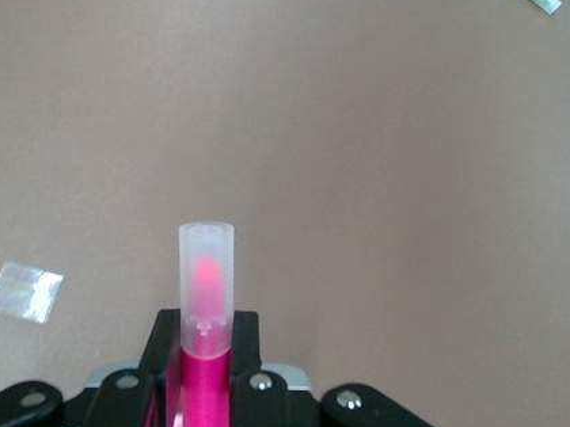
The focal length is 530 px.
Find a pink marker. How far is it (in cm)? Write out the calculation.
Location: (206, 357)
Edge pixels: (181, 343), (231, 343)
Span in pixels = 231 − 181 = 50 px
Physical span ≈ 1.4 cm
Depth = focal length × physical span / span in pixels = 530 × 1.4 / 50 = 14.8 cm
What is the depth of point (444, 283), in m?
0.333
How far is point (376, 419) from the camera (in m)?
0.102
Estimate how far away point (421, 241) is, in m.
0.344
